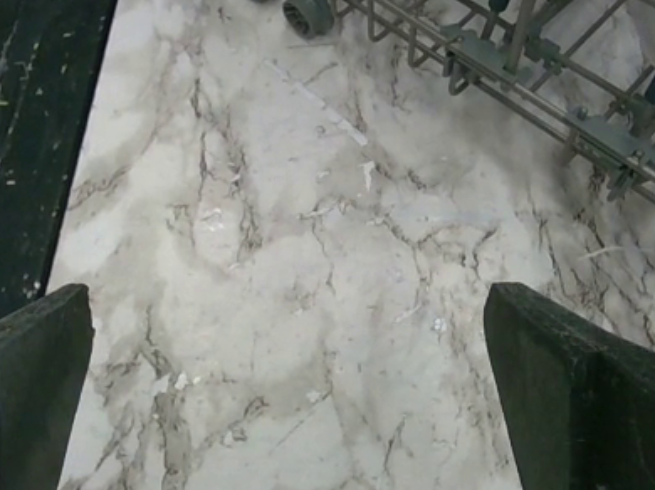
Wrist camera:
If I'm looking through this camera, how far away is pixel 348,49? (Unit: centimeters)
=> 42 centimeters
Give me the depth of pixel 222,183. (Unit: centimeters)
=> 38 centimeters
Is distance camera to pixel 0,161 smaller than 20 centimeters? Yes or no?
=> no
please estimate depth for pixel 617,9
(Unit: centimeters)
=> 38 centimeters
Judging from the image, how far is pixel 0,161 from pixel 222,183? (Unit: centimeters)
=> 14 centimeters
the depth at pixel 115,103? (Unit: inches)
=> 16 inches
